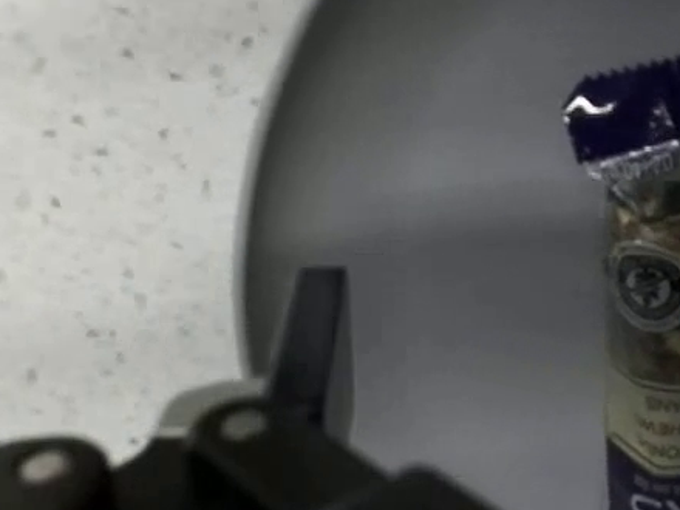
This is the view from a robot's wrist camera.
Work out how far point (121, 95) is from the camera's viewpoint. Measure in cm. 22.2
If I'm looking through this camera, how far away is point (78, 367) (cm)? 25.2
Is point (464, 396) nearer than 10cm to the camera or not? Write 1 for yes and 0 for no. 0
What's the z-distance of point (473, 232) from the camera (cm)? 23.4
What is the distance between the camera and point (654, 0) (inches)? 8.3
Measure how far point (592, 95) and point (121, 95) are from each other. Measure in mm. 91
